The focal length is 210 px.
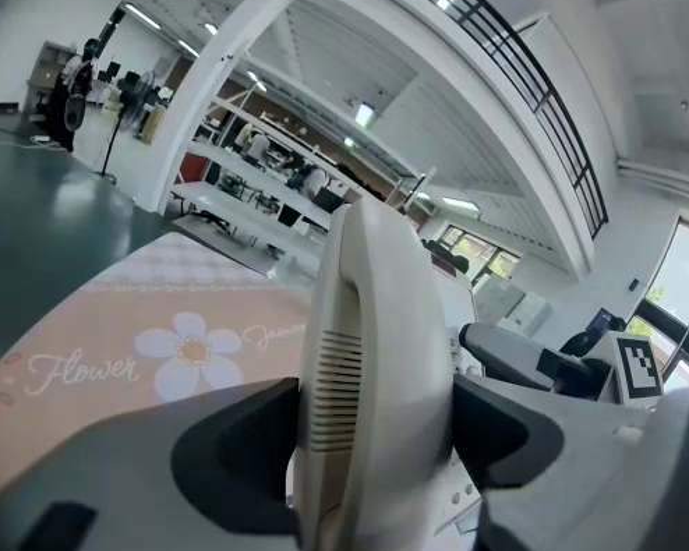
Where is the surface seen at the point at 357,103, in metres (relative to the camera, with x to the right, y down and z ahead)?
(0.127, -2.601, 2.660)

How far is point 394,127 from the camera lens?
306.1cm

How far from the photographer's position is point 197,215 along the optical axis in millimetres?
2305

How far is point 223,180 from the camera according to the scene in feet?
8.259

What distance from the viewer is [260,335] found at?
42.4cm

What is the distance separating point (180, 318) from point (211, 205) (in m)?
1.829

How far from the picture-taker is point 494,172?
2.311 m

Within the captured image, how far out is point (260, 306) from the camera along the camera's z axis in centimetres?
50.1

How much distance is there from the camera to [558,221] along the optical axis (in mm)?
1759

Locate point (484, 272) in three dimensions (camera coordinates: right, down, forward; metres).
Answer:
(3.042, -0.049, 3.985)

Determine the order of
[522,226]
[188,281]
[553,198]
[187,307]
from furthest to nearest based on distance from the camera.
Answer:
[522,226] > [553,198] > [188,281] > [187,307]

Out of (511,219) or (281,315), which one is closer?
(281,315)

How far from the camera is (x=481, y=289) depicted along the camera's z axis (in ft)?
11.625

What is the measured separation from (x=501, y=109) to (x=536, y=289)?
310.1 centimetres

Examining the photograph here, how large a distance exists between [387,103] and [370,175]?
9.871 feet

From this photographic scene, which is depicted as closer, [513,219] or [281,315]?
[281,315]

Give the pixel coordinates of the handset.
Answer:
[380,373]

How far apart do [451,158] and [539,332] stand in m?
3.194
